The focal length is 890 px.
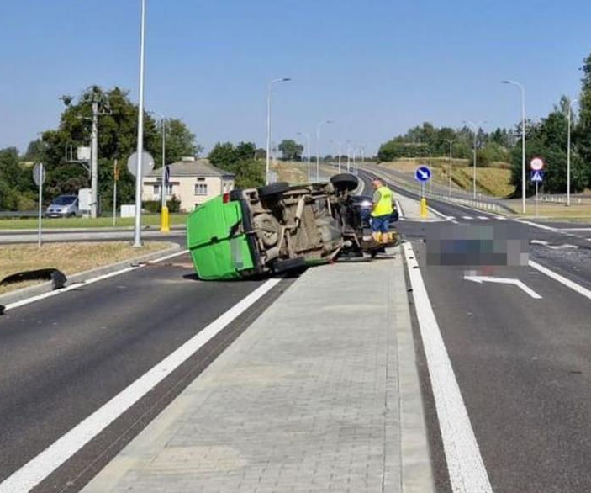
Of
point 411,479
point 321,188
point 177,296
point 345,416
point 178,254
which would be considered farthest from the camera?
point 178,254

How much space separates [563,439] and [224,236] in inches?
451

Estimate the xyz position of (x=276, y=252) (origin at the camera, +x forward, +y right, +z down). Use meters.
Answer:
(17.75, -0.39, 0.13)

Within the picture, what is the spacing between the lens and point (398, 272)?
59.0 ft

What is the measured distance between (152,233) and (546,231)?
1671cm

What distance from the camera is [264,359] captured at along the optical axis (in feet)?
29.7

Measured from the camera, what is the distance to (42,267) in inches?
876

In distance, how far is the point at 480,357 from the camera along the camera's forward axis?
31.5ft

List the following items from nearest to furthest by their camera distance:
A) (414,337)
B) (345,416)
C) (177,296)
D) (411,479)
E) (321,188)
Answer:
(411,479) < (345,416) < (414,337) < (177,296) < (321,188)

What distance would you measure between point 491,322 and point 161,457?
24.6ft

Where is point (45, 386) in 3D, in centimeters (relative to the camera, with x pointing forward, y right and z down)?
(850, -237, 133)

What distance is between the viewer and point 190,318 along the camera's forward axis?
13023 millimetres

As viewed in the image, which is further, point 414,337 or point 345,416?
point 414,337

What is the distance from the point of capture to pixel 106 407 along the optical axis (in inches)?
299

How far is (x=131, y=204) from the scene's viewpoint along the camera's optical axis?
7434 centimetres

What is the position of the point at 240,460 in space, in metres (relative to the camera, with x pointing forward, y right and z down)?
(5.60, -0.34, 1.34)

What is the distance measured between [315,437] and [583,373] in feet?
12.3

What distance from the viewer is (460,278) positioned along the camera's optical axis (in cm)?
1869

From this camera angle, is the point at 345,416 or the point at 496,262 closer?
the point at 345,416

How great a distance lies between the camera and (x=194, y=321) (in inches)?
499

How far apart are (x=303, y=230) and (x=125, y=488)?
45.4 ft

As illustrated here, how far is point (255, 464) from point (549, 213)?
54650mm

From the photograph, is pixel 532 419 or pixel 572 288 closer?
pixel 532 419
